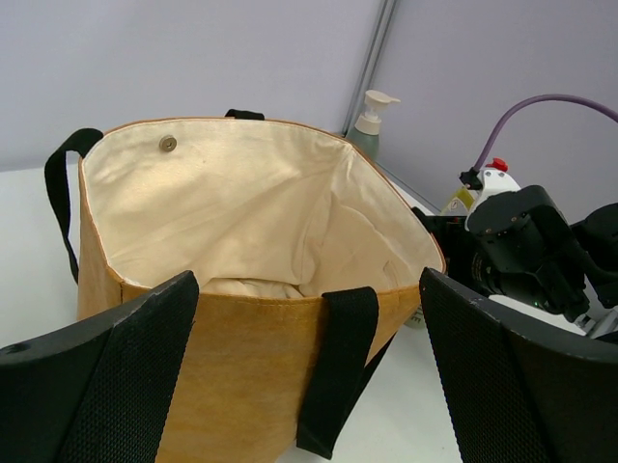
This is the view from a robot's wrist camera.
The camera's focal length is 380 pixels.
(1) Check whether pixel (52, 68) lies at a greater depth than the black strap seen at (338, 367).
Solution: Yes
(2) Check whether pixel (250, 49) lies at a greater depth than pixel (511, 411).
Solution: Yes
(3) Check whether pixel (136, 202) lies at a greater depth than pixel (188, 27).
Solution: No
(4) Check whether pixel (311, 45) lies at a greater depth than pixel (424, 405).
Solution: Yes
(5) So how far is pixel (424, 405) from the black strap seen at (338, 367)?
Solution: 27.6 cm
